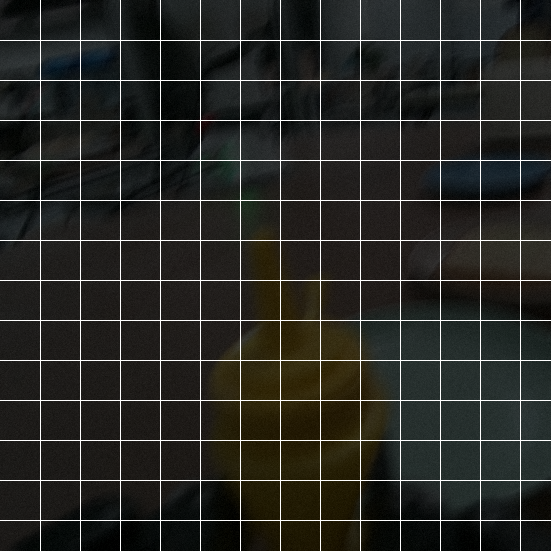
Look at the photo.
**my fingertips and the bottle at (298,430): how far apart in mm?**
67 millimetres

